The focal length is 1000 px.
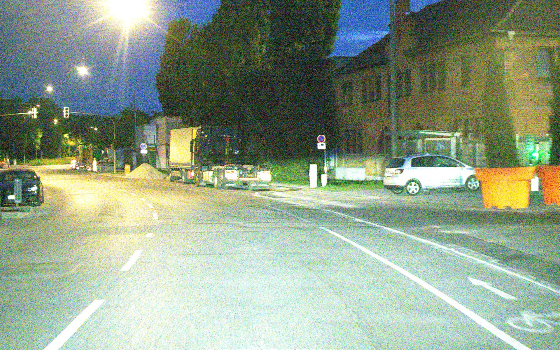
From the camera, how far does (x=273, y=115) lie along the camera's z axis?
7564cm

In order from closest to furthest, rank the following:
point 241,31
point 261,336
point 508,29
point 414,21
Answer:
point 261,336
point 508,29
point 414,21
point 241,31

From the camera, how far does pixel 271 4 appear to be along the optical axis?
77419 mm

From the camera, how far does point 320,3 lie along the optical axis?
65329mm

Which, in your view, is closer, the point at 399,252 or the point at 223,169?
the point at 399,252

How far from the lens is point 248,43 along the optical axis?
74.2 metres

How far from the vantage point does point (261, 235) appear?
66.2ft

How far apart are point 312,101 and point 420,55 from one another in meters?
13.2

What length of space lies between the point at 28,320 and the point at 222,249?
7754mm

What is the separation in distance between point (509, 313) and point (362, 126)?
52.1 metres

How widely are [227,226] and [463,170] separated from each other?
18.3 m

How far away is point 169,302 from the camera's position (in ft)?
35.6

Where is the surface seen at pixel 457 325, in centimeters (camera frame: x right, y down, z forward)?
(166, 142, 926)

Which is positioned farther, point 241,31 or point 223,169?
point 241,31

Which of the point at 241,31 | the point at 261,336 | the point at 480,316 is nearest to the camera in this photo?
the point at 261,336

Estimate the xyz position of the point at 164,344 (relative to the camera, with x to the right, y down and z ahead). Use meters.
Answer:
(-0.93, 1.40, 8.17)

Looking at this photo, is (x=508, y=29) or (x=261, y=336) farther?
(x=508, y=29)

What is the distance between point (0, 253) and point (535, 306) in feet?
33.5

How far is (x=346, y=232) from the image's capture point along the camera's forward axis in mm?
21310

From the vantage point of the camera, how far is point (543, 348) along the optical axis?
8210 millimetres

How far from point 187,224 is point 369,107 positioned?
1462 inches

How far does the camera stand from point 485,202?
3319cm

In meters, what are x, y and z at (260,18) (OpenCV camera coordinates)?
(-1.31, -11.55, 75.89)
